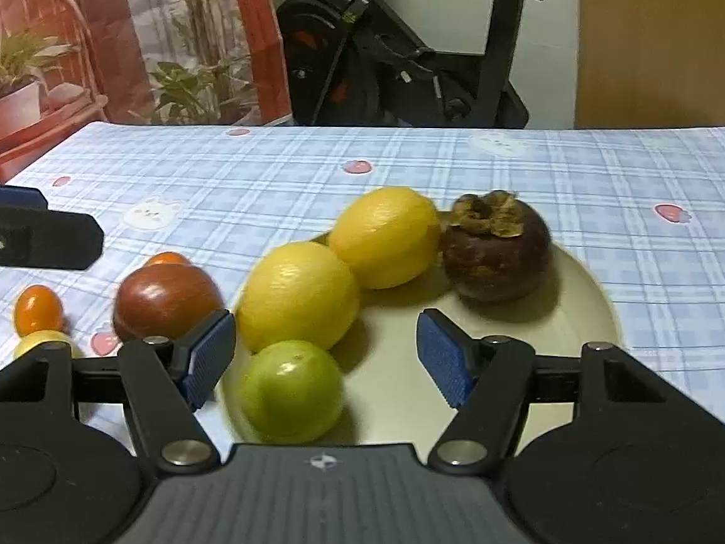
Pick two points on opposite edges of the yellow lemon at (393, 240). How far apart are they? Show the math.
Actual span ~ 5.4 cm
Edges: (358, 198), (421, 273)
Apparent span = sqrt((421 - 358)**2 + (273 - 198)**2) = 98 px
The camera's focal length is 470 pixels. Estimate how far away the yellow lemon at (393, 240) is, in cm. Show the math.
Depth = focal length * actual span / apparent span = 470 * 5.4 / 98 = 25.9 cm
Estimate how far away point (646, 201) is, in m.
0.304
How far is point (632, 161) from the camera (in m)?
0.355
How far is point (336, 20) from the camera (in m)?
1.161
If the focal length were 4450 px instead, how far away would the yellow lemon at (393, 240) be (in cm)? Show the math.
Depth = focal length * actual span / apparent span = 4450 * 5.4 / 98 = 245.2 cm
